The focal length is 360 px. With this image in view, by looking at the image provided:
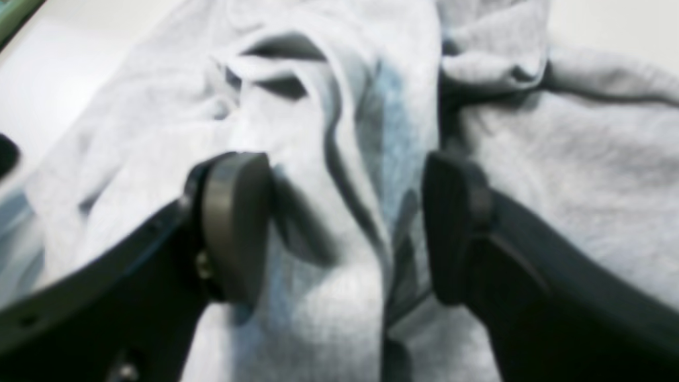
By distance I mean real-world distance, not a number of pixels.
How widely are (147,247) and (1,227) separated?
0.943ft

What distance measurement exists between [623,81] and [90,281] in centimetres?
21.7

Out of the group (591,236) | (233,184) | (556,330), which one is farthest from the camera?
(591,236)

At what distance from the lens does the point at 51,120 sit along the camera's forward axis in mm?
316

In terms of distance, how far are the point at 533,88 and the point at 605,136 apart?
38 mm

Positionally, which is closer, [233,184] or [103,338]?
[103,338]

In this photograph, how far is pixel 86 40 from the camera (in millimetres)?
368

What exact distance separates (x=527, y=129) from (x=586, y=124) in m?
0.03

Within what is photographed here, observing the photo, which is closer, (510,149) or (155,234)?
(155,234)

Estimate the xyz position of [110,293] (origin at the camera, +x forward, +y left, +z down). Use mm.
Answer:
(62, 39, 18)

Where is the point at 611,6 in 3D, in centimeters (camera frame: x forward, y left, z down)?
(20.0, -15.1, -10.2)

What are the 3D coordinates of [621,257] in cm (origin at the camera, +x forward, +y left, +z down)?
(14.1, -11.1, 2.6)

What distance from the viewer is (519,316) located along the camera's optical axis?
0.07m

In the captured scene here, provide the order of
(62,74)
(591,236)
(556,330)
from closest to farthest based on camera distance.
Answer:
(556,330) → (591,236) → (62,74)

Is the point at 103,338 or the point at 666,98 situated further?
the point at 666,98

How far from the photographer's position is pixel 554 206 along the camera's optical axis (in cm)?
14.8

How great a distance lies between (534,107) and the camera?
0.17 meters

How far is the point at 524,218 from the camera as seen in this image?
8.0cm

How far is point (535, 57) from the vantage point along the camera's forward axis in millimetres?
180

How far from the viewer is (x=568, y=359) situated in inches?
2.27

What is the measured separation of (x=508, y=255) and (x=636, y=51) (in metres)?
0.18

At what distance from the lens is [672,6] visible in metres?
0.19

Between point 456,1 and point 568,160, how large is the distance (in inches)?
4.46
